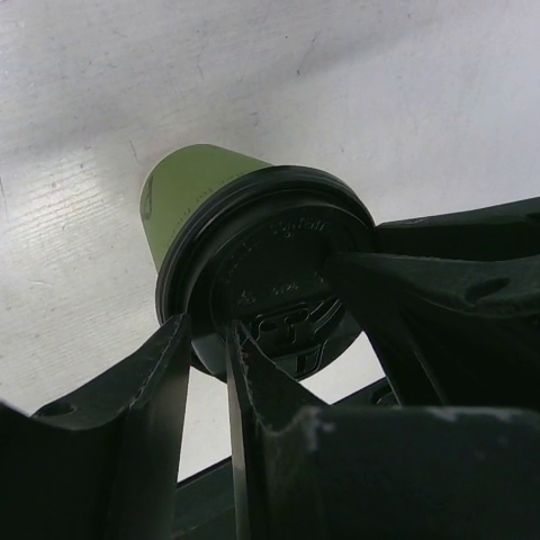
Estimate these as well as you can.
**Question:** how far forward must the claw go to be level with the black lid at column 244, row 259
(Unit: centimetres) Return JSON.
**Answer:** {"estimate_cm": 1.7}

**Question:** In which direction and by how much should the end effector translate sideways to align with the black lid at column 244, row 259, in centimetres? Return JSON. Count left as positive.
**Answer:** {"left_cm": -1.2}

